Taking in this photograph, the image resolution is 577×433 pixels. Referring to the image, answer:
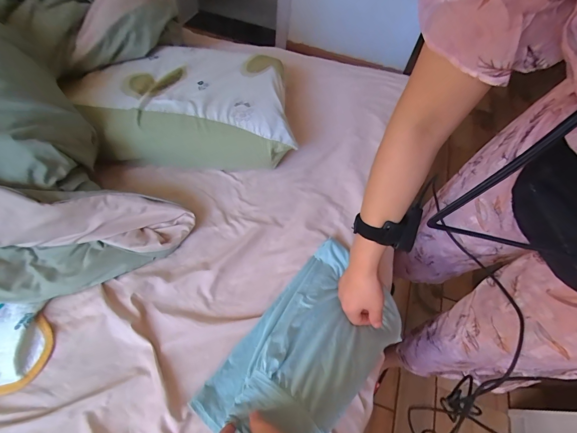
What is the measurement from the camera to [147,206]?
1.755 feet

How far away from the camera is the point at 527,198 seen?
36.6 centimetres

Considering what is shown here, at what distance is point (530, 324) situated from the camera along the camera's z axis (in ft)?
1.415

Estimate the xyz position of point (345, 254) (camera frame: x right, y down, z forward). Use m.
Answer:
(0.104, 0.070, 0.533)

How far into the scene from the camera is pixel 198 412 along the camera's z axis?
398mm

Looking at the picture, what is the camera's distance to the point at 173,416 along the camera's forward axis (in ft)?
1.306

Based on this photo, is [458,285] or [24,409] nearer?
[24,409]

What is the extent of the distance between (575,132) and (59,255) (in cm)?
73.4

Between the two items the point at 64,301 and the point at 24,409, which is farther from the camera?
the point at 64,301

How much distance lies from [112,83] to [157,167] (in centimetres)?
22.7

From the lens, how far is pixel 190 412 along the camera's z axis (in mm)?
404

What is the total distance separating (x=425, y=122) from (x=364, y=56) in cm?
209.8

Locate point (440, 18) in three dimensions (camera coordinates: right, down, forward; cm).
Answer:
(12.1, -15.7, 23.2)

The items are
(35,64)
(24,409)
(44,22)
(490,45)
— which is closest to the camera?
(490,45)

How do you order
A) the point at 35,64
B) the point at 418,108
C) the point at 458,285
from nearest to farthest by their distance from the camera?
the point at 418,108
the point at 35,64
the point at 458,285

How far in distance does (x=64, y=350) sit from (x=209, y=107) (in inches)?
19.32

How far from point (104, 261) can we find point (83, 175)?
171 millimetres

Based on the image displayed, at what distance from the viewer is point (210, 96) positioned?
62.7 cm

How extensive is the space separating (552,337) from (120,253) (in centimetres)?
67.4

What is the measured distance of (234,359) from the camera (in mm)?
441

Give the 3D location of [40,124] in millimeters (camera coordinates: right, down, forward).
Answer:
(-413, -153, 485)

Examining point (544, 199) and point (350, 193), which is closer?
point (544, 199)

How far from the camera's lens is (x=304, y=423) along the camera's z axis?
1.250 feet
